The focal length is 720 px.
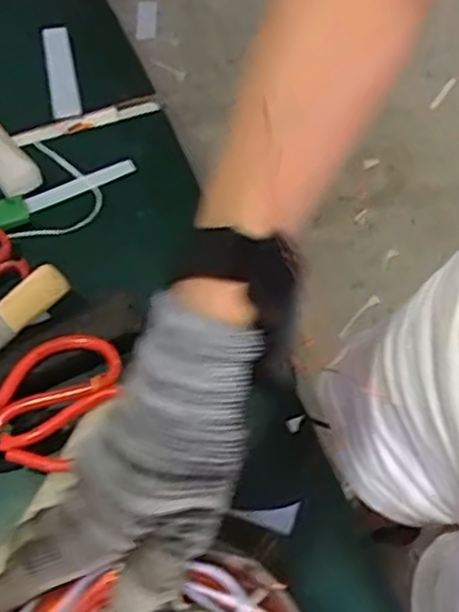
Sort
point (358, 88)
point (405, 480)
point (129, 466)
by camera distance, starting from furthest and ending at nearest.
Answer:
point (405, 480) → point (358, 88) → point (129, 466)

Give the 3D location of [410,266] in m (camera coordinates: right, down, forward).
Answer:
(0.356, -0.076, 1.419)

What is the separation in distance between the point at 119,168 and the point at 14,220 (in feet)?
0.326

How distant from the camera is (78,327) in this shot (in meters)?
0.531

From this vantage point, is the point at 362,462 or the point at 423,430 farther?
the point at 362,462

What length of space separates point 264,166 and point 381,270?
112.8 cm

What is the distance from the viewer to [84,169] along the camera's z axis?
62.0 cm

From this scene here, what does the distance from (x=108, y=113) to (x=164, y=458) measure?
429 millimetres

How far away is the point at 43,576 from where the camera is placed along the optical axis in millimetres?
299

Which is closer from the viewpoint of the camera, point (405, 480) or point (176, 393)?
point (176, 393)

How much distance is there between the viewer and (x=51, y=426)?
49.0 centimetres

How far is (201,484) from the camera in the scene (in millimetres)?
296

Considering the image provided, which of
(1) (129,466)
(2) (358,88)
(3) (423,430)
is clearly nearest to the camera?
(1) (129,466)

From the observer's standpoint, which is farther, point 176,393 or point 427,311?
point 427,311

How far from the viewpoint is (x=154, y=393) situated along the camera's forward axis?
0.979 ft

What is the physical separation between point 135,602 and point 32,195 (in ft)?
1.285

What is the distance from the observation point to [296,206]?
32.6 centimetres

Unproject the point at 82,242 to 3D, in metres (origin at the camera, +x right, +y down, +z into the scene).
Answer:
(-0.120, -0.051, 0.589)

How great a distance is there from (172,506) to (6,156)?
395 mm

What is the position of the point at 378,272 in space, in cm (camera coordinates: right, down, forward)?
(28.9, -6.4, 139.8)

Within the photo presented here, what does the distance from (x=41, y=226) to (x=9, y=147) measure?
70 millimetres

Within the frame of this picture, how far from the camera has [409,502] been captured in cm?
56.5

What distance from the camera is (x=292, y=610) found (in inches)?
13.03
